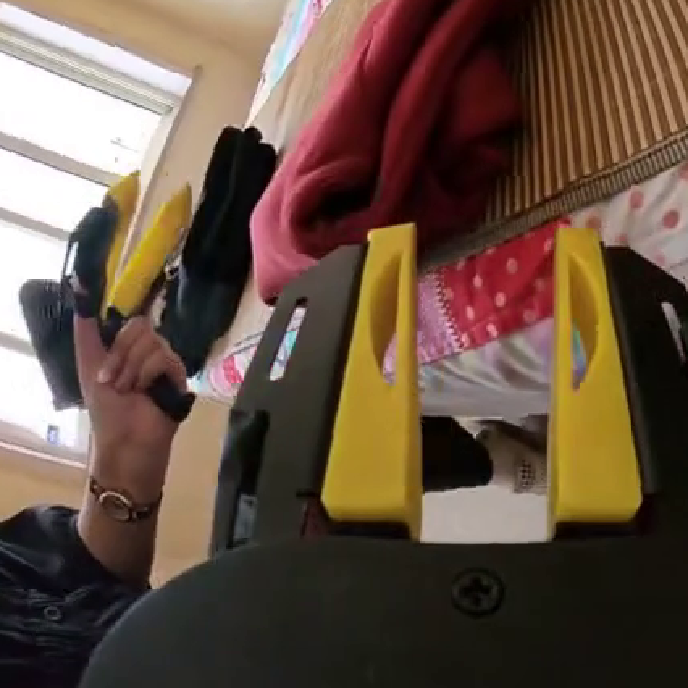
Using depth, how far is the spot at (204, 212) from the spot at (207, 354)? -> They're about 28.9 centimeters apart.
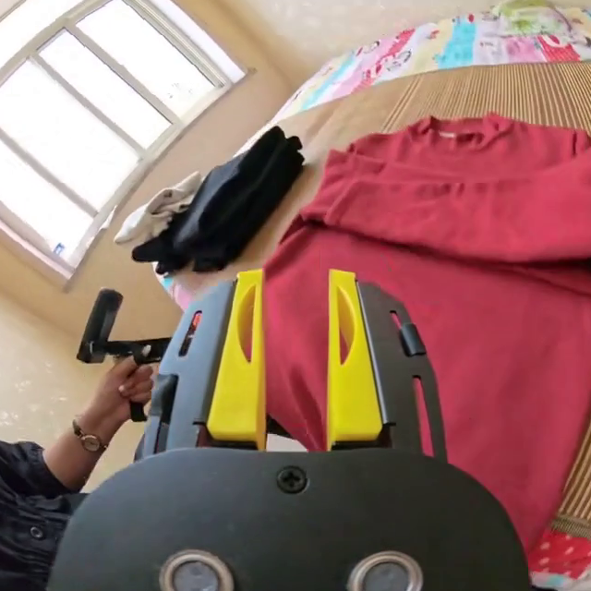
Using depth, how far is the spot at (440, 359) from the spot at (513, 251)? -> They're about 15.1 centimeters apart.
